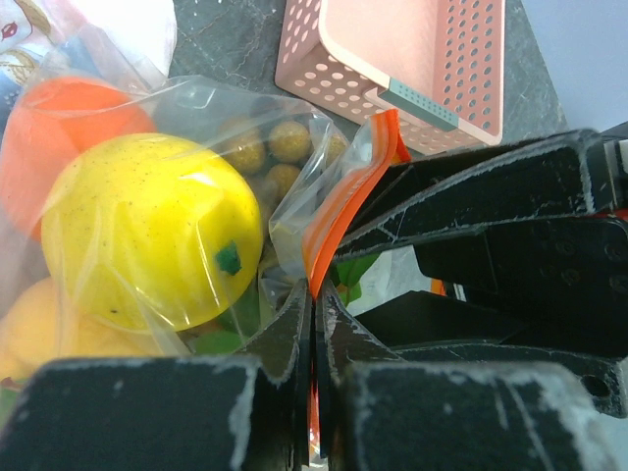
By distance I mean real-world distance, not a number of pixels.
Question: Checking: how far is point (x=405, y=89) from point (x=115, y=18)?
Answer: 198 mm.

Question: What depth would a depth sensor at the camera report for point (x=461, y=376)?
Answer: 33 mm.

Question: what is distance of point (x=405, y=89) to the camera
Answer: 287 mm.

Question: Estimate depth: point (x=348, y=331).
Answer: 92 mm.

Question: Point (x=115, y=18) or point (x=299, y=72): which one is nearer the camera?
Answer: Point (x=115, y=18).

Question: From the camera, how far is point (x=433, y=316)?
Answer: 157 mm.

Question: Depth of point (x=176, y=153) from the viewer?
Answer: 163 mm.

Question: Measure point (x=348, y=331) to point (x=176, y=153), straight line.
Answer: 115 mm.

